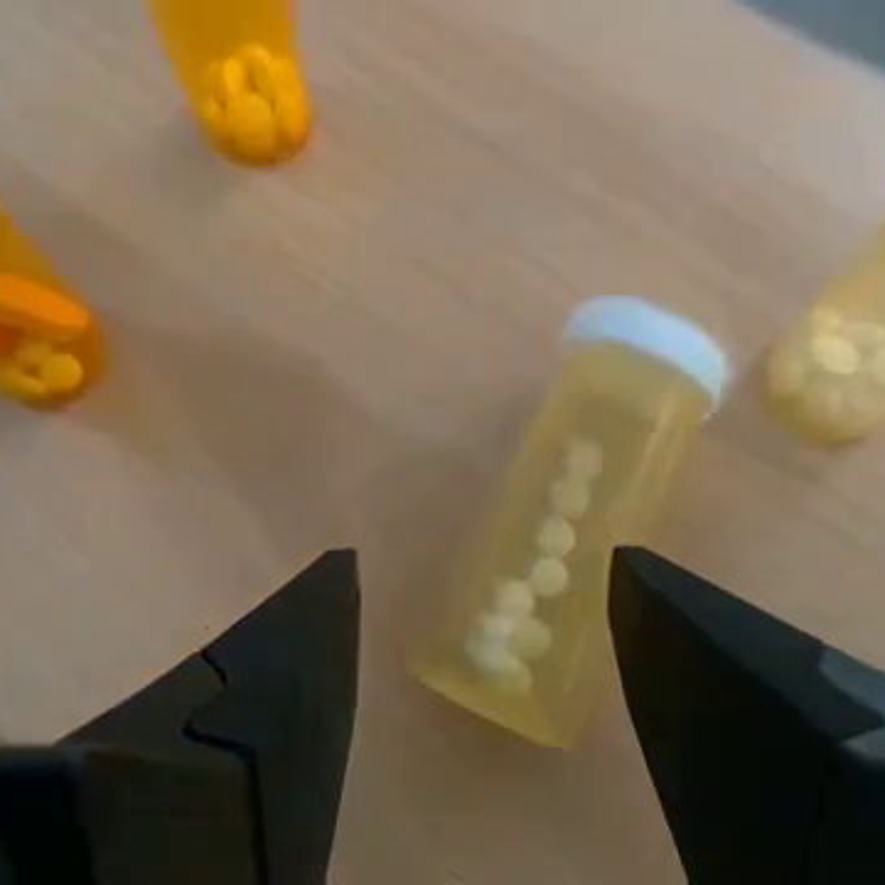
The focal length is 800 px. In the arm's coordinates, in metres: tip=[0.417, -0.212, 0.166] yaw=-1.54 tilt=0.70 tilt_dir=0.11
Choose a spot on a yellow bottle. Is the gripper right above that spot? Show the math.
Yellow bottle: at (566, 529)
Where the gripper would land: (494, 593)
Gap right in the image ≈ 0.011 m
Gap up in the image ≈ 0.010 m
Image right, in the arm's axes = (cos(yaw), sin(yaw)) = (cos(-1.54), sin(-1.54)) = (0.031, -1.000)
Image up, in the arm's axes = (-sin(yaw), cos(yaw)) = (1.000, 0.031)
Move = gap right × image right + gap up × image up = 0.011 × (0.031, -1.000) + 0.010 × (1.000, 0.031) = (0.010, -0.011) m
Target = tip + move = (0.417, -0.212) + (0.010, -0.011) = (0.427, -0.223) m
Length of the move = √(0.010² + (-0.011)²) = 0.015 m
Lined up (within 0.02 m)? 0.015 < 0.02, so yes
